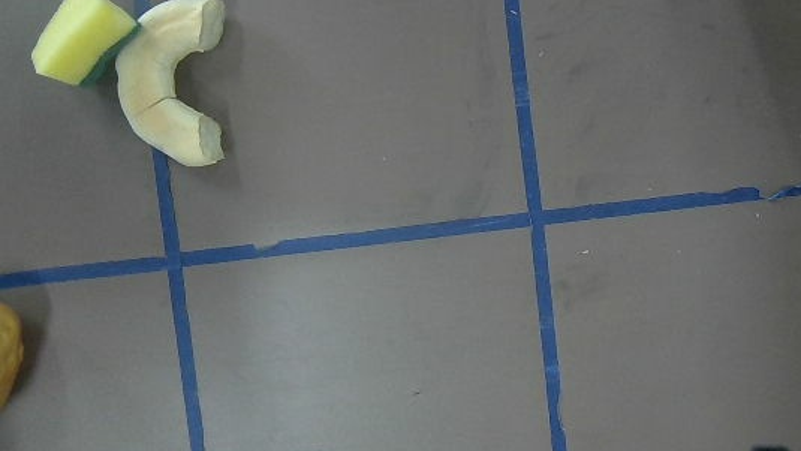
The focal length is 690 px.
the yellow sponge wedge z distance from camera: 40.9 centimetres
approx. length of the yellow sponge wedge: 5.9 centimetres
